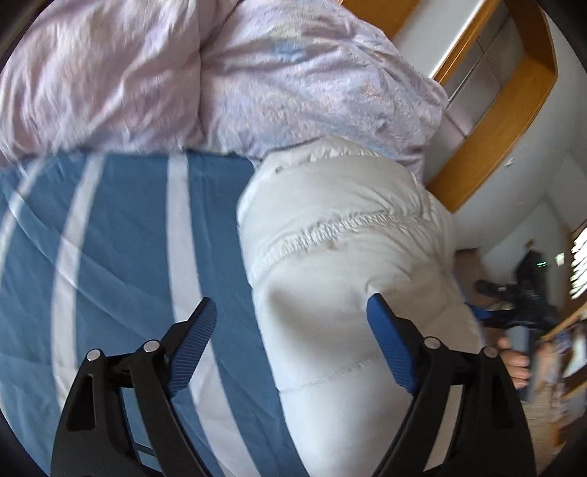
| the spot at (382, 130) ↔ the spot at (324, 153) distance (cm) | 25 |
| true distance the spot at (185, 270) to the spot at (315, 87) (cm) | 33 |
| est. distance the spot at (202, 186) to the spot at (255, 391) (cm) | 25 |
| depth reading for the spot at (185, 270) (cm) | 20 |
